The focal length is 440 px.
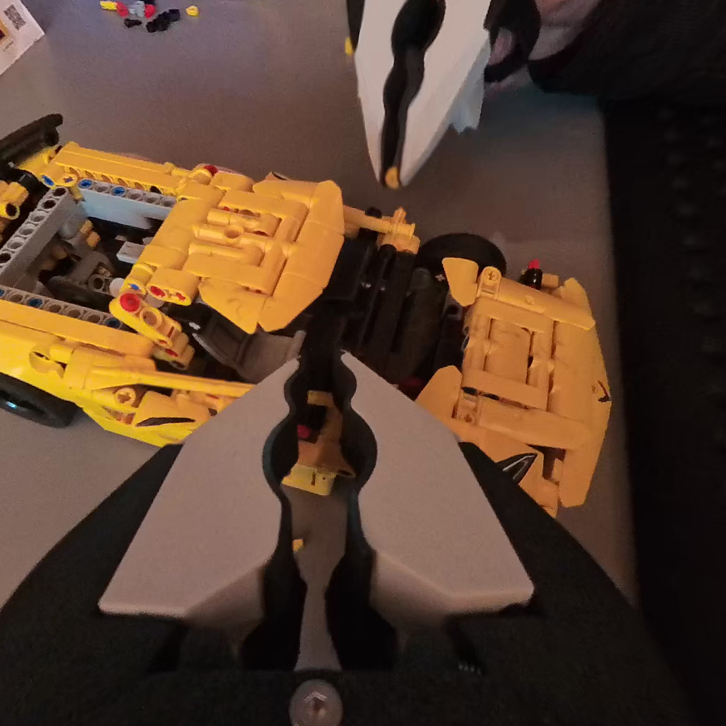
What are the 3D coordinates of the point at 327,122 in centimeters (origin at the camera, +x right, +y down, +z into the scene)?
(-2.7, -15.8, 31.1)

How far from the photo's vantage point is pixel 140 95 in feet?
1.030

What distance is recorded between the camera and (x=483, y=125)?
0.319 meters

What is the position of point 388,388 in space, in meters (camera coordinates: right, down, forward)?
(0.006, 0.008, 0.115)

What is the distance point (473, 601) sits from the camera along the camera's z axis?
63 mm

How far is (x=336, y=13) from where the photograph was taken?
39.0 centimetres

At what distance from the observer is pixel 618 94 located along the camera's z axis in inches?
12.22

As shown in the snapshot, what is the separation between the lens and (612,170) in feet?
0.964

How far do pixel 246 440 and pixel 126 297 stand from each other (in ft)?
0.264

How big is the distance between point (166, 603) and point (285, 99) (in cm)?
34.1

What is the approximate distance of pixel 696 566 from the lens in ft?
0.511

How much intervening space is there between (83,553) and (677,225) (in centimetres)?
28.9

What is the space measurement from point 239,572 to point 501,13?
236mm

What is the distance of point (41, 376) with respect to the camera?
0.143m

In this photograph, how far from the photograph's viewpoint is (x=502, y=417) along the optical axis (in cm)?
14.9

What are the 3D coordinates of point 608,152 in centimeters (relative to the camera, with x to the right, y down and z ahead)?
(15.1, -12.9, 30.6)
